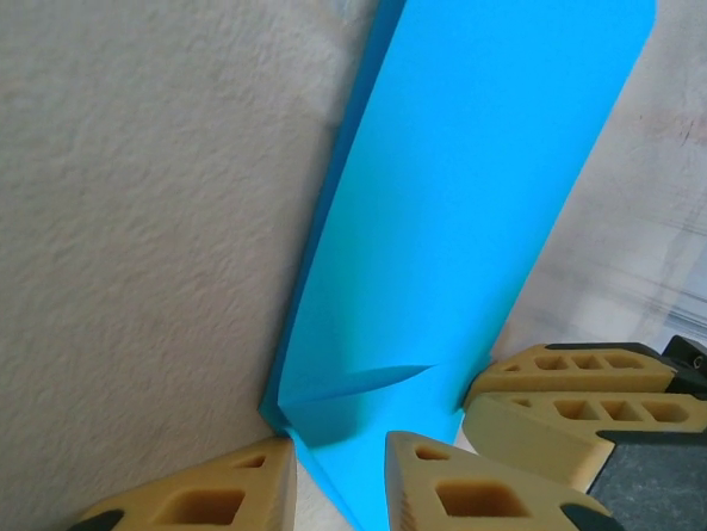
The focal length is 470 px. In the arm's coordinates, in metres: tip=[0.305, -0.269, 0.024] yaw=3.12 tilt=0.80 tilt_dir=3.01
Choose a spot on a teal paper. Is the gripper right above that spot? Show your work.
Teal paper: pixel (482, 102)
Where the gripper would land: (317, 438)
Gap right in the picture ≈ 0.043 m
Gap up in the picture ≈ 0.061 m
Picture right, in the arm's axes = (cos(yaw), sin(yaw)) = (cos(3.12), sin(3.12)) = (-1.000, 0.022)
Picture up, in the arm's axes = (-sin(yaw), cos(yaw)) = (-0.022, -1.000)
Move = gap right × picture right + gap up × picture up = 0.043 × (-1.000, 0.022) + 0.061 × (-0.022, -1.000) = (-0.044, -0.060) m
New position = tip + move = (0.305, -0.269) + (-0.044, -0.060) = (0.261, -0.329) m
Distance to move = √((-0.044)² + (-0.060)²) = 0.074 m
Lined up (within 0.02 m)? 0.074 ≥ 0.02, so no
